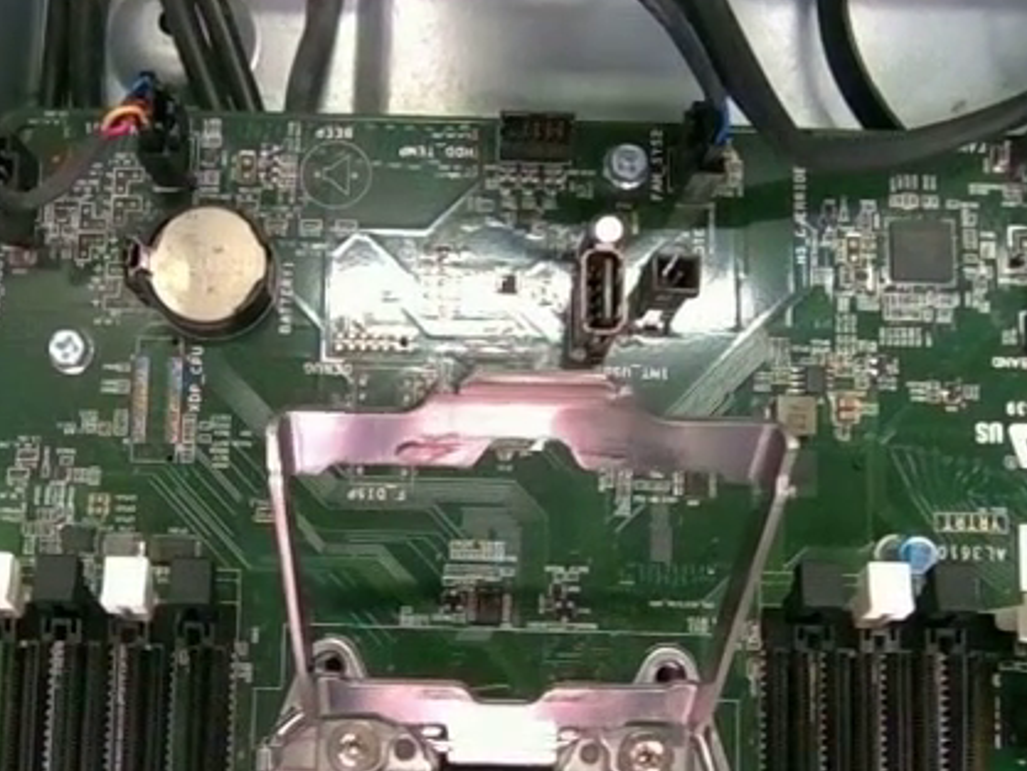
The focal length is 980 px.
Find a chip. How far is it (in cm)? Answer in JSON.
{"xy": [922, 245], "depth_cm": 16.9}
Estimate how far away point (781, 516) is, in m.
0.164
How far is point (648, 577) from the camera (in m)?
0.163
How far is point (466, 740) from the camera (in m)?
0.155
